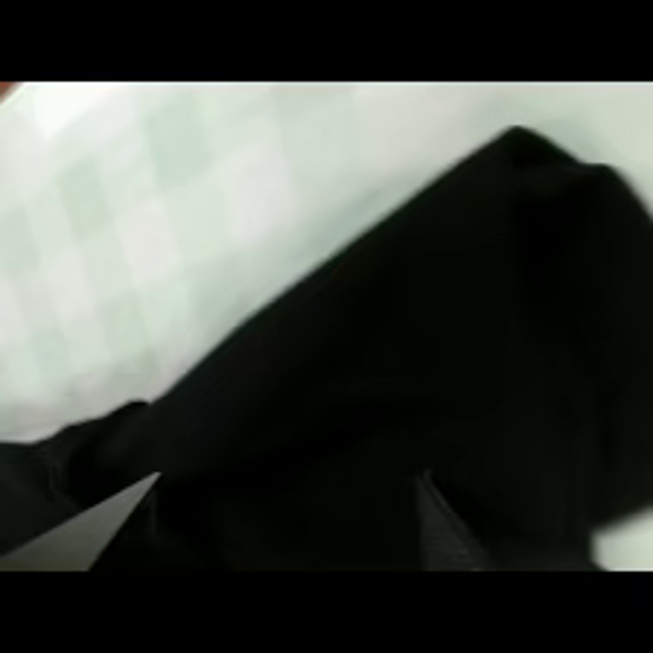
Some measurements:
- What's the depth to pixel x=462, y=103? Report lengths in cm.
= 24.1
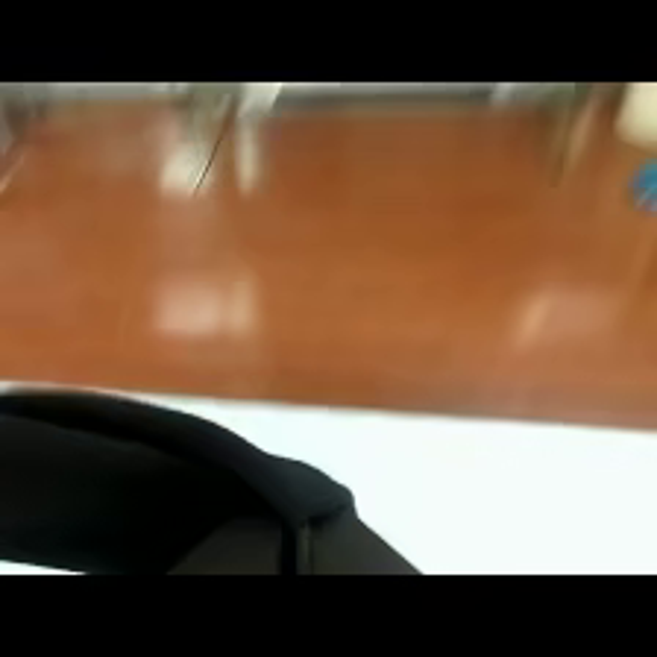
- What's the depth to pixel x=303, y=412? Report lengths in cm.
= 90.1
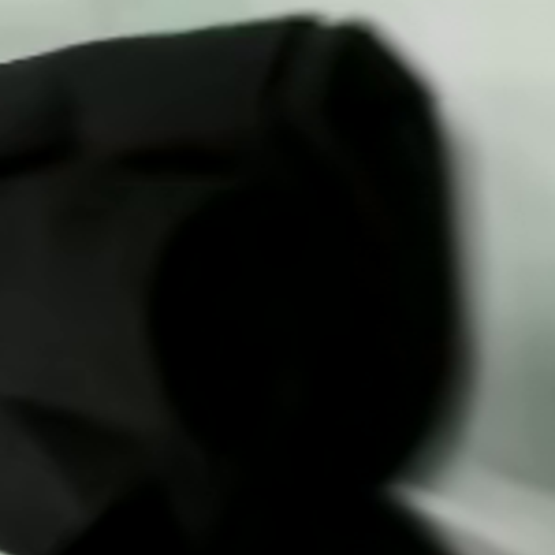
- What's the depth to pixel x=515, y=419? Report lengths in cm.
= 14.3
